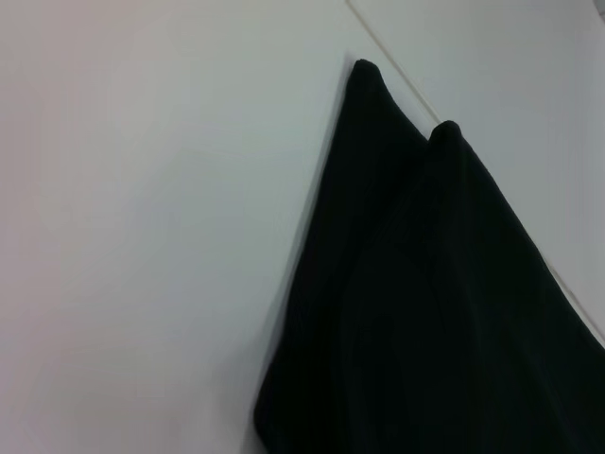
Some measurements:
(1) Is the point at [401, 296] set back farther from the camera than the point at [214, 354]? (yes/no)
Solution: yes
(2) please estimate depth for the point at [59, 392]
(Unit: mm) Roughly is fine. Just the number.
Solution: 139
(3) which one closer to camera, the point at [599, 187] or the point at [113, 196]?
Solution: point at [113, 196]
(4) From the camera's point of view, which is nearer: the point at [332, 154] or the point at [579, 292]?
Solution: point at [332, 154]
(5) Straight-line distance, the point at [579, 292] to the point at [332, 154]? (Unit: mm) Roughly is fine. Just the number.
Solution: 296
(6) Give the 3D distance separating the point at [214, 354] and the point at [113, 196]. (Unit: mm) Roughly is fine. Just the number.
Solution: 56
